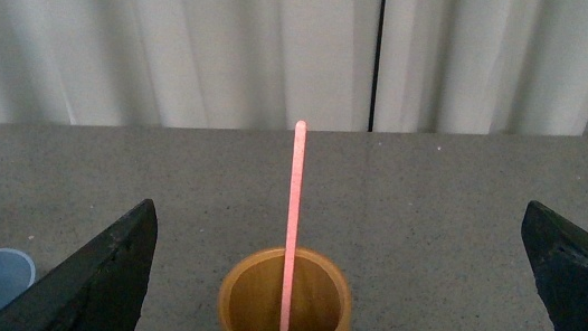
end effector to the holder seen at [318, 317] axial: 4.6 inches.
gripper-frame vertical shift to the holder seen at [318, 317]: Down by 8.0 inches.
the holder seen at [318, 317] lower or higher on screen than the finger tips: Lower.
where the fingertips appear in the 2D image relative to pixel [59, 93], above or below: Below.
